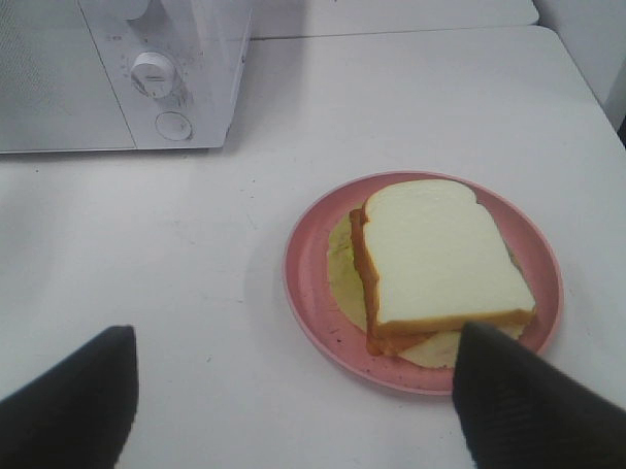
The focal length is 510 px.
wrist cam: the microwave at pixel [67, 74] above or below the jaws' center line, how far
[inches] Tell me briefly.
Target offset 1.3 inches up.
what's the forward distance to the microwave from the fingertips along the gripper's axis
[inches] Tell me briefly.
15.5 inches or so.
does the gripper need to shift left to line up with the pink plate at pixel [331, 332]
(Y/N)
N.
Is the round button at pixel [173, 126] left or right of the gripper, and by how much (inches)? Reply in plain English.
4.4 inches to the left to line up with the round button at pixel [173, 126].
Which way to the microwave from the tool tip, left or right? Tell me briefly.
Should be left.
